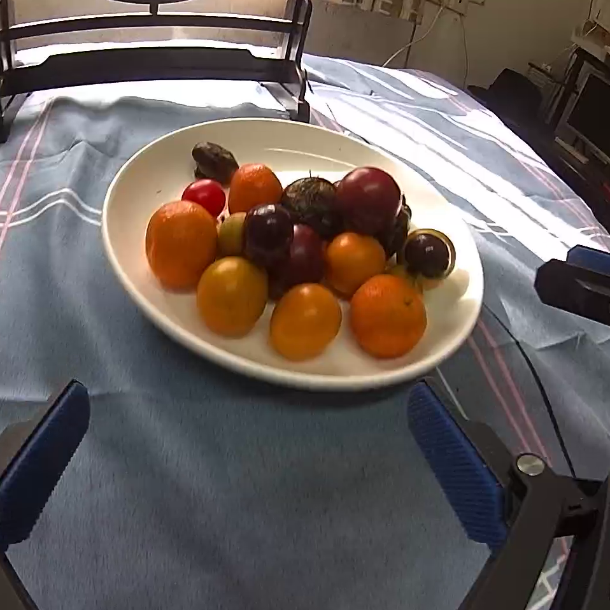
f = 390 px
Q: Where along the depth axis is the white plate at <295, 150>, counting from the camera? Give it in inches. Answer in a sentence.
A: The distance from the camera to the white plate at <295, 150> is 13 in.
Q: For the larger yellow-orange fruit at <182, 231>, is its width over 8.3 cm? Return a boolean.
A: False
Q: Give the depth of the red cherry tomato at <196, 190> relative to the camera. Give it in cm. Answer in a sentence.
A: The z-distance from the camera to the red cherry tomato at <196, 190> is 25 cm.
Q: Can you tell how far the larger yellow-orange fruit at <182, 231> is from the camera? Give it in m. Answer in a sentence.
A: The camera sees the larger yellow-orange fruit at <182, 231> at a depth of 0.20 m.
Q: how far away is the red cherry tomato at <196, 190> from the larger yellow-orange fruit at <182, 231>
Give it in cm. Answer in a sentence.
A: distance from the larger yellow-orange fruit at <182, 231> to the red cherry tomato at <196, 190> is roughly 6 cm
